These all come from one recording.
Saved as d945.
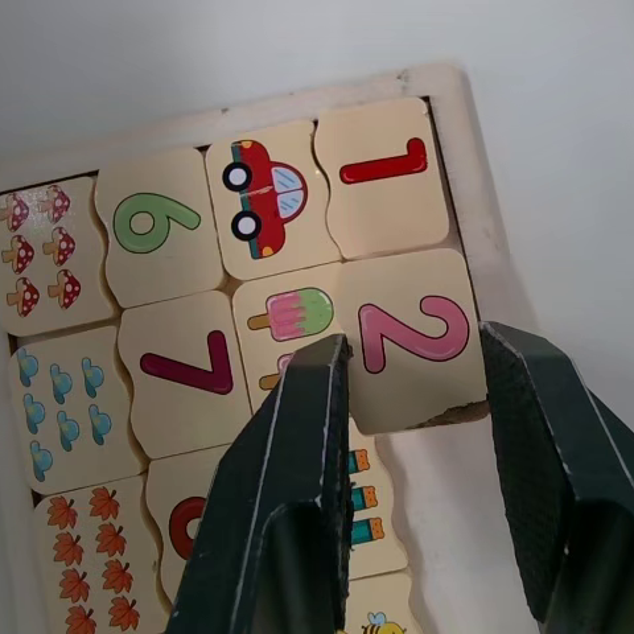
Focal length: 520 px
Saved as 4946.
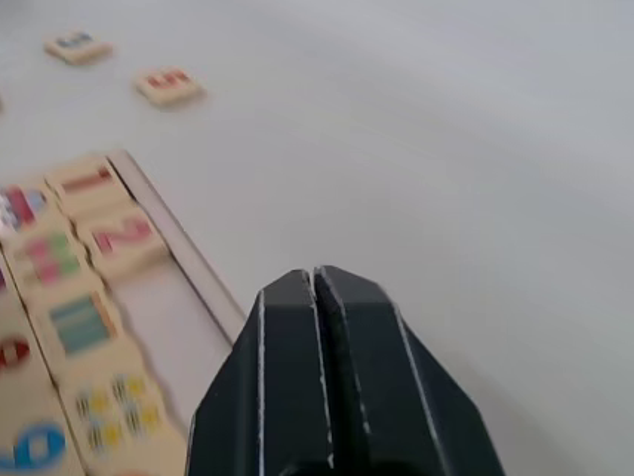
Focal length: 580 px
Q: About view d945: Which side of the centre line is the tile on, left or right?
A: Left
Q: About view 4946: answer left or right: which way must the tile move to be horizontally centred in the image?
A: Right
